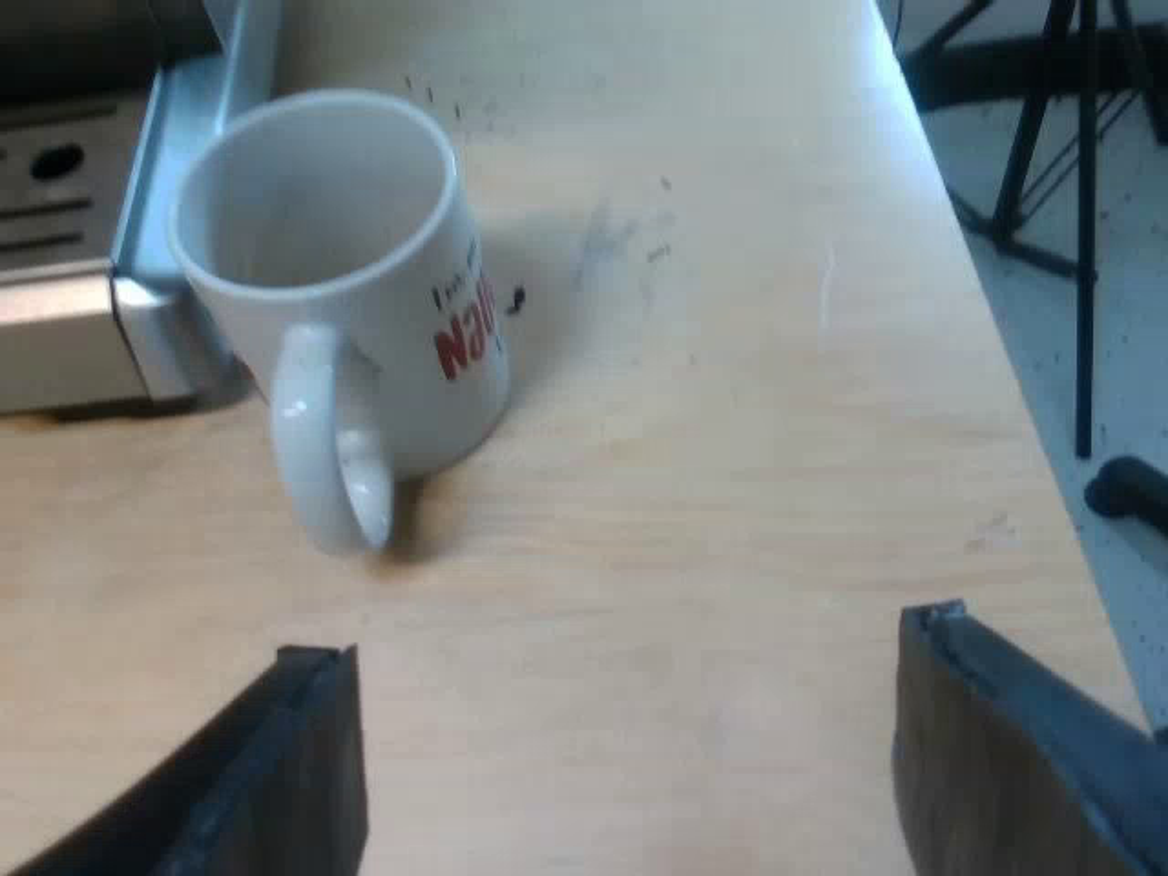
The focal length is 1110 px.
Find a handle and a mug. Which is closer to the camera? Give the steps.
Handle: at (325, 433), depth ≈ 29.0 cm
Mug: at (325, 245), depth ≈ 37.3 cm
Comparison: 29.0 < 37.3
Answer: handle
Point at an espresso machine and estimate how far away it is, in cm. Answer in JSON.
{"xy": [115, 86], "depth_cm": 41.4}
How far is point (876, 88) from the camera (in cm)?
46.0
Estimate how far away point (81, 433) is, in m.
0.395
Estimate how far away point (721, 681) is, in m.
0.319
